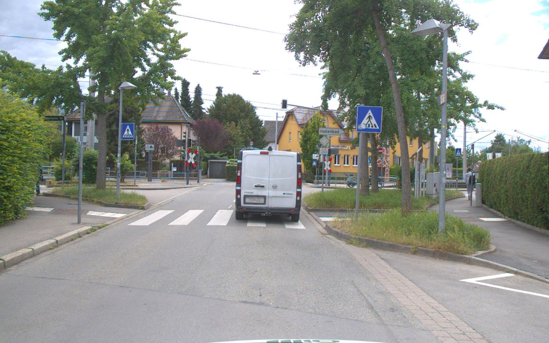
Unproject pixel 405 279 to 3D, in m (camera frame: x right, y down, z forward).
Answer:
(1.82, 1.51, 6.62)

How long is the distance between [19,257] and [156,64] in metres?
15.1

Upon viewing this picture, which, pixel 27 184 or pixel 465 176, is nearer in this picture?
pixel 27 184

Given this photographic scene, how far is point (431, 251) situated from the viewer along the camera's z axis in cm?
834

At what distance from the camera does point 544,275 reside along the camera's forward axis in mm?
6913

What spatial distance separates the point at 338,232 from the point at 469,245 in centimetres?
321

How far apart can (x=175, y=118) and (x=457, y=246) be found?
61728 millimetres

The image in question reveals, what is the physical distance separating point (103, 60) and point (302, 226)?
411 inches

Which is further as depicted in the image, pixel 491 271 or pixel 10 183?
pixel 10 183

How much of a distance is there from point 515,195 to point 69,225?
11.7 metres

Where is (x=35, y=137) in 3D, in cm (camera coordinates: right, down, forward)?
(-636, -77, 1207)

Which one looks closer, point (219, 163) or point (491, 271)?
point (491, 271)

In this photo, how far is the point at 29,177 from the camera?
11.0 m

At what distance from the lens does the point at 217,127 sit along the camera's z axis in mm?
65826

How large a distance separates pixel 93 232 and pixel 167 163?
57194 millimetres

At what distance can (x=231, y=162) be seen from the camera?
60.8 m

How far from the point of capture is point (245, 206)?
12257 millimetres

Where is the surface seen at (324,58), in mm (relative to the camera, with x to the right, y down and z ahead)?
(1080, -2516, 11073)

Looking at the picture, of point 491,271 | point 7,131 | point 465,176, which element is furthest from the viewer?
point 465,176

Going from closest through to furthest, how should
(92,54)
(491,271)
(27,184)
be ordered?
(491,271) < (27,184) < (92,54)

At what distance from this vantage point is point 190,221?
40.9 feet

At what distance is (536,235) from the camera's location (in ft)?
34.3

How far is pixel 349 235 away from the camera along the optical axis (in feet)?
32.4
